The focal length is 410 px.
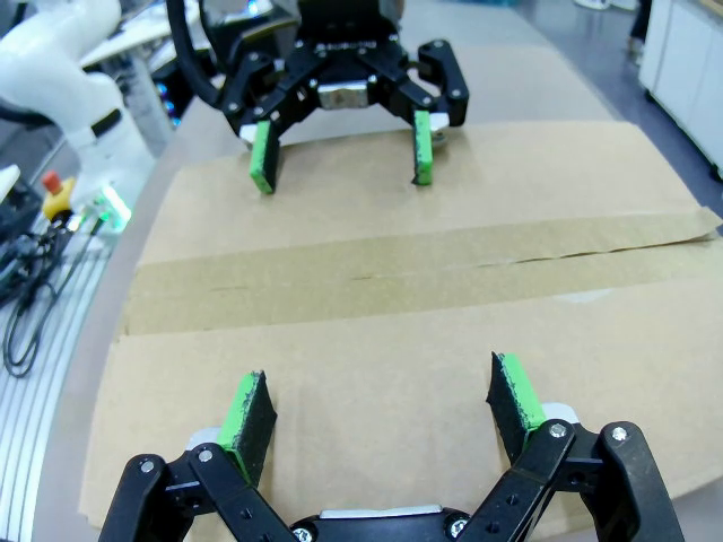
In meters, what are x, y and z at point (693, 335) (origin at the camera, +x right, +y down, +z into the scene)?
(0.149, 0.025, 0.141)

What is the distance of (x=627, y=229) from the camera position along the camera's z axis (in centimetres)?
18.9

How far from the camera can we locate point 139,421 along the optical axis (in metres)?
0.148

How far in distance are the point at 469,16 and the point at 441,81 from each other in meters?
3.133

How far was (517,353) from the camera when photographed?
15.1cm

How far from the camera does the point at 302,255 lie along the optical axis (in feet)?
0.655

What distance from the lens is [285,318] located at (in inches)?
7.02

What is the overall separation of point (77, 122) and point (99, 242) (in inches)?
8.28

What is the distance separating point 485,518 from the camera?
67mm

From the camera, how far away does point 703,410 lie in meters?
0.120

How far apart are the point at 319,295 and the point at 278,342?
30mm

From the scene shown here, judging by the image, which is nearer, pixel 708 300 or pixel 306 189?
pixel 708 300

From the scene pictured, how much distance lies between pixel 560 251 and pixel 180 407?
0.613ft

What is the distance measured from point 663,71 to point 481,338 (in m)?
2.444

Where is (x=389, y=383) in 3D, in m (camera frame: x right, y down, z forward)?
(0.010, 0.039, 0.150)

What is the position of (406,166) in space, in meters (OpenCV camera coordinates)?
(0.026, -0.066, 0.233)

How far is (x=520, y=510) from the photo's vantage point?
67 millimetres

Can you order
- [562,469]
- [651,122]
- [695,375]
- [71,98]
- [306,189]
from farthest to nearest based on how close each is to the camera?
[651,122] → [71,98] → [306,189] → [695,375] → [562,469]

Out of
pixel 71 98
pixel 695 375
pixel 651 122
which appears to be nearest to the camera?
pixel 695 375

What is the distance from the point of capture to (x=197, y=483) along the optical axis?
8.7cm

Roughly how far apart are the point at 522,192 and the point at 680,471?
0.161 m

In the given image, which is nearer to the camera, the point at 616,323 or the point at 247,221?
the point at 616,323

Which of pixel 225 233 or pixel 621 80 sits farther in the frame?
pixel 621 80
